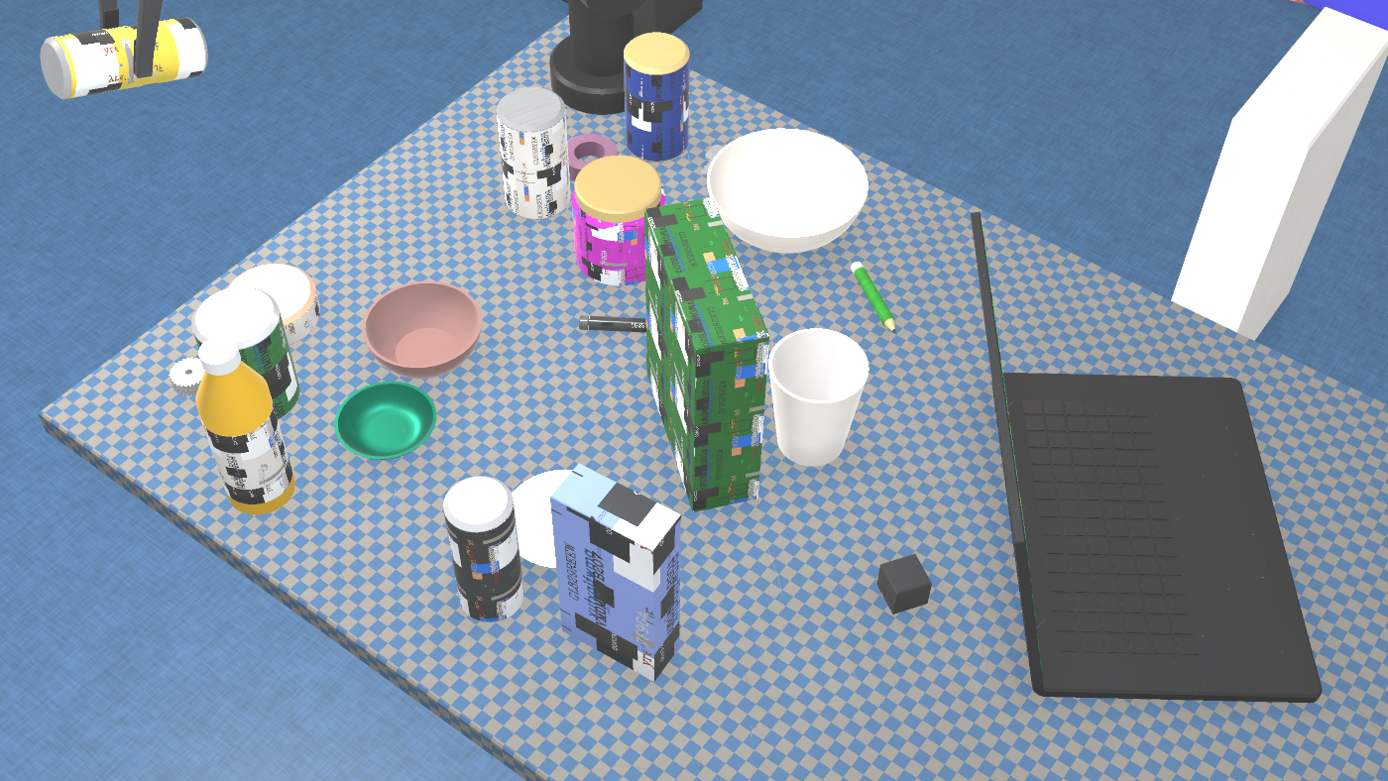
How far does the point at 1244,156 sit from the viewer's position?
2357 millimetres

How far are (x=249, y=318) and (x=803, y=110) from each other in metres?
1.98

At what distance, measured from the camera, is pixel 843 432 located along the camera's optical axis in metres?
1.40

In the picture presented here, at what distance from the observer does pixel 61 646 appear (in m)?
2.39

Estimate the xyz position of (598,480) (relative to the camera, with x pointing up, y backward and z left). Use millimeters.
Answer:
(-66, -1187, 70)

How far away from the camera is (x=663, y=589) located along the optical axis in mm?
1205

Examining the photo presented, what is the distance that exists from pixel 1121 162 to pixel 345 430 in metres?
2.08

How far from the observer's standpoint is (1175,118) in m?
3.21

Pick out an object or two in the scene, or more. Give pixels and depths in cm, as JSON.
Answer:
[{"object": "cup", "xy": [815, 378], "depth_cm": 143.2}, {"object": "can", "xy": [533, 153], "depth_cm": 155.7}]

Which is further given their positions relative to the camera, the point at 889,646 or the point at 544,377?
the point at 544,377

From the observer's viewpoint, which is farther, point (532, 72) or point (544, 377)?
point (532, 72)

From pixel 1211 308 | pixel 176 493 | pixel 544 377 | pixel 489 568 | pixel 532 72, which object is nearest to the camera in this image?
pixel 489 568

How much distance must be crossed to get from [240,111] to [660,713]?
88.61 inches

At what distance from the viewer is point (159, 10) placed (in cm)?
137.2

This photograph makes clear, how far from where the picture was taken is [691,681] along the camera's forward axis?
4.217 ft

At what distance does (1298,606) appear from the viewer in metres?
1.32

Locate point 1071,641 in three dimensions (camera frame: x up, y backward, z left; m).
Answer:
(-0.201, -1.298, -0.302)

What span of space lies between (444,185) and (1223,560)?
0.84 m
